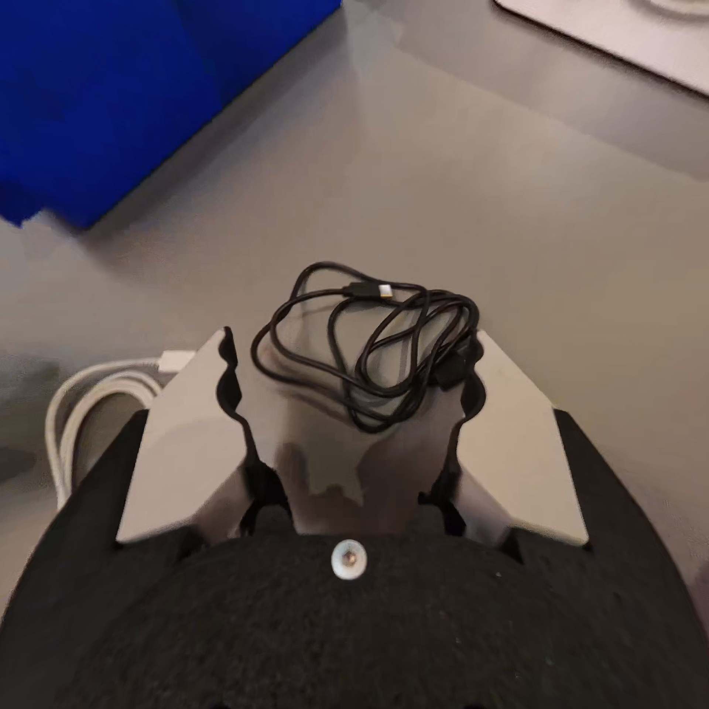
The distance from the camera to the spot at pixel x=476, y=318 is 0.152 meters.
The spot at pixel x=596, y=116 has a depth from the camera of 0.182 meters.
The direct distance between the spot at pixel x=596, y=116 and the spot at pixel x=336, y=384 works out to 0.228 meters.
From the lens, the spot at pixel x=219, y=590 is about 0.046 meters away.
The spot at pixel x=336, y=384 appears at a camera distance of 0.156 meters.
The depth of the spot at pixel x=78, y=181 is 0.181 meters.
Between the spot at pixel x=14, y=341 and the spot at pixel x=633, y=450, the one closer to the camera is the spot at pixel x=633, y=450.
